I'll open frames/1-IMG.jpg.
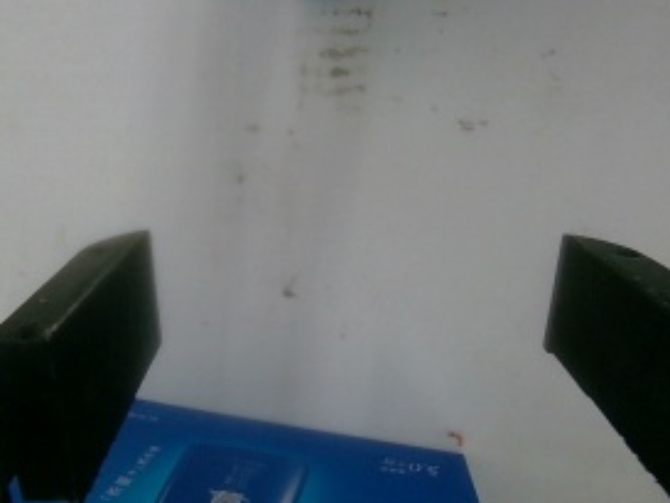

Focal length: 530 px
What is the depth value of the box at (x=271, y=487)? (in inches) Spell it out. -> Ten inches
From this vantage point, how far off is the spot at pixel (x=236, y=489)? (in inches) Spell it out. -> Ten inches
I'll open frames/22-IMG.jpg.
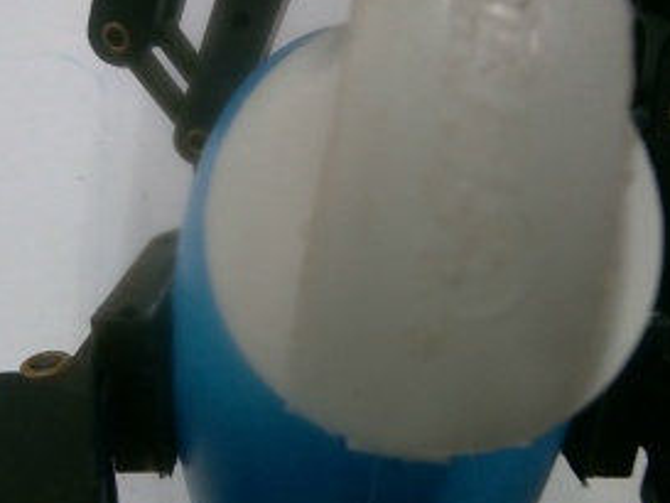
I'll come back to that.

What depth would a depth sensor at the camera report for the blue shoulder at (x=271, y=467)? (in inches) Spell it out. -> Three inches
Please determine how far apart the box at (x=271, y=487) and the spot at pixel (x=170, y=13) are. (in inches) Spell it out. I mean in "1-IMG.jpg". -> Eleven inches
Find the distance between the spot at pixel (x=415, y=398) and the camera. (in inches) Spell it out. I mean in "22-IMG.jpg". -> Three inches
